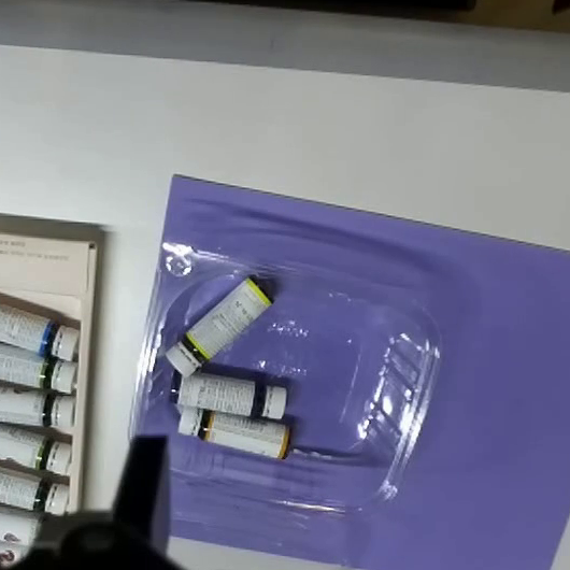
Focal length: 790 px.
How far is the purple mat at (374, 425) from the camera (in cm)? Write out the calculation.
Actual span ~ 25.9 cm
Endpoints: (347, 565), (414, 222)
Span in the image = sqrt((414 - 347)**2 + (565 - 222)**2) = 349 px
Distance = focal length * actual span / span in the image = 790 * 25.9 / 349 = 58.6 cm
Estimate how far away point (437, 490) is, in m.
0.583
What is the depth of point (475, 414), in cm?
56.5
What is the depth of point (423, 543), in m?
0.597
